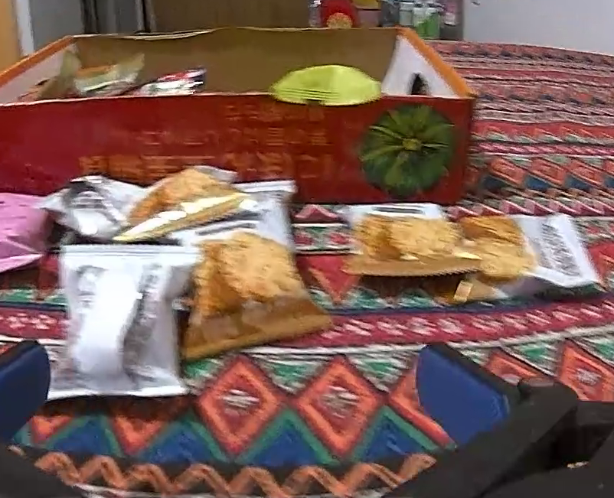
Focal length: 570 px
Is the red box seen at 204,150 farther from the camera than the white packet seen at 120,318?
Yes
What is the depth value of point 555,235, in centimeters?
Estimated at 28.6cm.
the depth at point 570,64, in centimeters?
It's about 72.0cm away.
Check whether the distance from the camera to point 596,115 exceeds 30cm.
Yes
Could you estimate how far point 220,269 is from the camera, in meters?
Around 0.233m.
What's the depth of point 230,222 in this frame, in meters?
It's about 0.253m away.
